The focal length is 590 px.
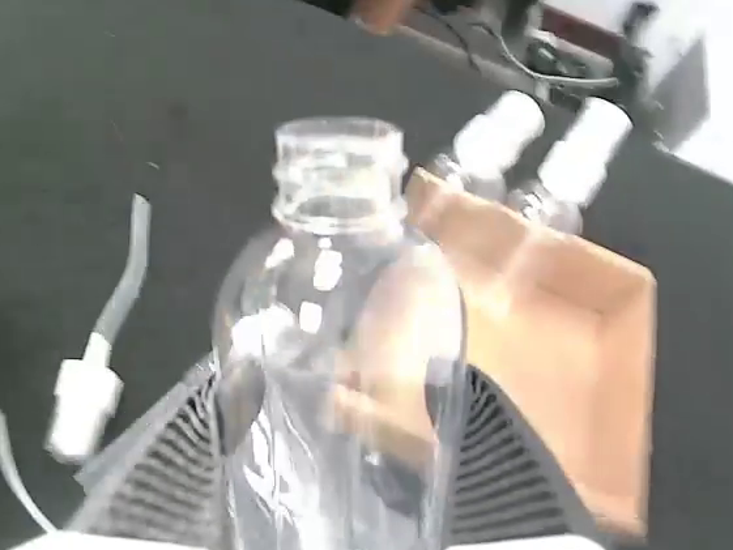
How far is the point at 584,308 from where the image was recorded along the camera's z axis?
1.228 feet

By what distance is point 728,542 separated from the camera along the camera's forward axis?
0.324 meters

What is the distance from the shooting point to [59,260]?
32.8 cm

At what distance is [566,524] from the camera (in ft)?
0.266

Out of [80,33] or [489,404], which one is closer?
[489,404]

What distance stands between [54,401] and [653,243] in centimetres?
38.5

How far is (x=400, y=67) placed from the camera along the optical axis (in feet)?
1.435

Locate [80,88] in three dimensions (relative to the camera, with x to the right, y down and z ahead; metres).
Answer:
(-0.183, -0.119, 0.383)

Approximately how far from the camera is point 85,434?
28.8cm

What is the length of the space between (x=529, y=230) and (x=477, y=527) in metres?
0.290

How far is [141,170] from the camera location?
361 mm

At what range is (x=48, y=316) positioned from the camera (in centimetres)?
31.2

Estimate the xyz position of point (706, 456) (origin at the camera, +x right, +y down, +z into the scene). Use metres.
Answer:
(0.199, 0.106, 0.347)

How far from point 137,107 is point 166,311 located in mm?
145

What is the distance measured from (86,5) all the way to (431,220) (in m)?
0.286

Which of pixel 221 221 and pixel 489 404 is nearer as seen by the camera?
pixel 489 404

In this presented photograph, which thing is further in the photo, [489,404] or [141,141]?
[141,141]

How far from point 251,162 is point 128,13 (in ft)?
0.502

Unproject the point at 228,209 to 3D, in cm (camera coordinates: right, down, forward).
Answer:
(-8.3, -3.9, 35.7)

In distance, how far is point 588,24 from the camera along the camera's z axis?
1544 mm

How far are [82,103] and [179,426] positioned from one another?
341 millimetres
